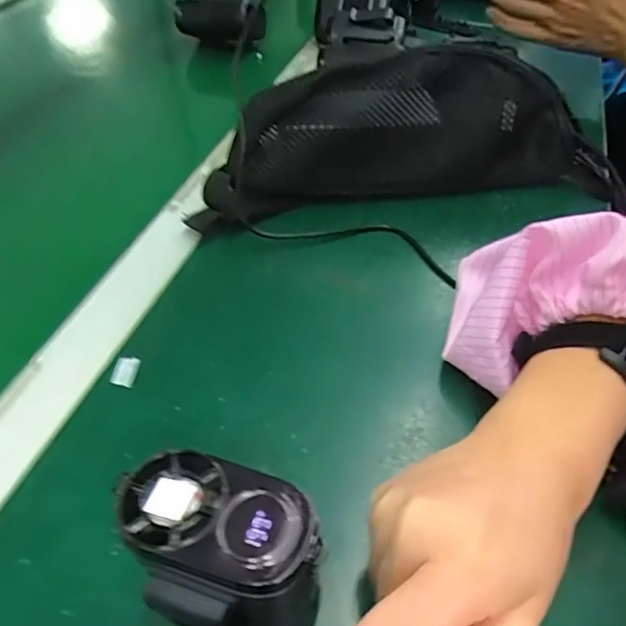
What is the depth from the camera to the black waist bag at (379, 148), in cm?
41.6
